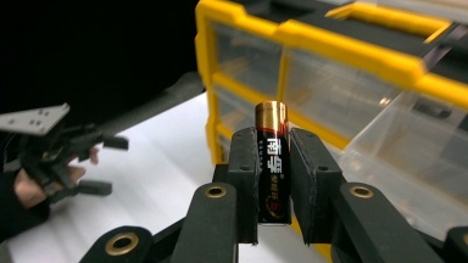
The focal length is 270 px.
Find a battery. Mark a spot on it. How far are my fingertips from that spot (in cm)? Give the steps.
Where the fingertips would meet: at (271, 149), depth: about 11.2 cm
Battery: at (271, 121), depth: about 9.3 cm
Ahead = object depth - fingertip depth = 9.3 - 11.2 = -1.9 cm
Right of the fingertips: about -0.2 cm
Down from the fingertips: about -1.1 cm
Straight-line distance = sqrt(ahead^2 + right^2 + down^2) = sqrt((-1.9)^2 + (-0.2)^2 + (-1.1)^2) = 2.2 cm
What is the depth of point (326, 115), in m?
0.280
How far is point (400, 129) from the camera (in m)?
0.204
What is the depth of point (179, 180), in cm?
50.7
